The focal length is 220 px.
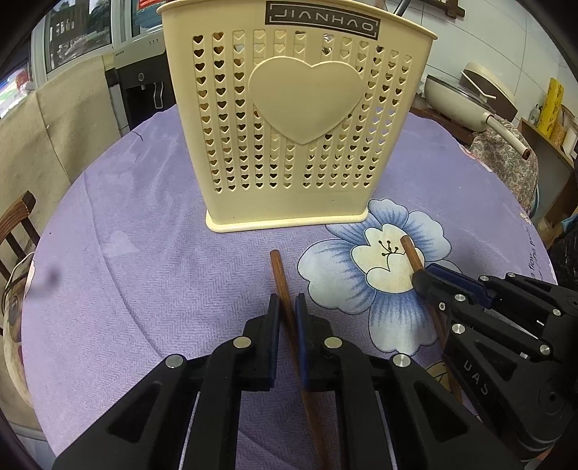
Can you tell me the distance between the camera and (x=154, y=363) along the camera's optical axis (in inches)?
3.89

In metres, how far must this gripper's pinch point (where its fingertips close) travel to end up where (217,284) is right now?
0.046

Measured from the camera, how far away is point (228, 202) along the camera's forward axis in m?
0.145

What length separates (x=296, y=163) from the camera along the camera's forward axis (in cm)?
12.7

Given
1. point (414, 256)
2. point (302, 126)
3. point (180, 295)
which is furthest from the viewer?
point (414, 256)

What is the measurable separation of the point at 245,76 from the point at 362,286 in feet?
0.459

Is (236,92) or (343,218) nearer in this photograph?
(236,92)

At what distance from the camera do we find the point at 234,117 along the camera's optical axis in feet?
0.316

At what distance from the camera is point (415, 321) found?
4.90 inches

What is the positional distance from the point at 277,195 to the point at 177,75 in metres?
0.099

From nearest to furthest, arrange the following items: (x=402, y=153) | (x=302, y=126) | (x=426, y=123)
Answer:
(x=302, y=126)
(x=402, y=153)
(x=426, y=123)

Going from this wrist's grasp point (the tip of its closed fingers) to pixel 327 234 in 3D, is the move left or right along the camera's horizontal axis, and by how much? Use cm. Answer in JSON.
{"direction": "right", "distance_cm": 3.0}

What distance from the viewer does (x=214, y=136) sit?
103 mm

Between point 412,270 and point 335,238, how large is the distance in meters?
0.066

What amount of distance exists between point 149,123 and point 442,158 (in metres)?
0.491

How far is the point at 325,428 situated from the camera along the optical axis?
0.085 meters

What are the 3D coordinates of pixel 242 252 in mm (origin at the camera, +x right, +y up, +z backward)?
(-32, -6, -152)

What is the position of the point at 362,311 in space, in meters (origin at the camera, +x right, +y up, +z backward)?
(0.047, -0.043, -0.130)

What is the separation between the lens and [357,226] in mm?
174

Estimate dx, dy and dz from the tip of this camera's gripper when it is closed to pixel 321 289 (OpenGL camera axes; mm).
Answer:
(21, 6, -8)

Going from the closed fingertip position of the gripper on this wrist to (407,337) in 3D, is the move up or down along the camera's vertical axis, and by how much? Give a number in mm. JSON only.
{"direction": "down", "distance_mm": 25}

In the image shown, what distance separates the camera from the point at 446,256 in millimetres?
158

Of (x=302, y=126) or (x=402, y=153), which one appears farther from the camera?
(x=402, y=153)

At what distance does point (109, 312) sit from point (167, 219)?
9.1 centimetres

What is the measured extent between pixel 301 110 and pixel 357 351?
0.366 ft

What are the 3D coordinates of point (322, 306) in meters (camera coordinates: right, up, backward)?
(0.020, -0.039, -0.131)

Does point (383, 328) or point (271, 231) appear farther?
point (271, 231)
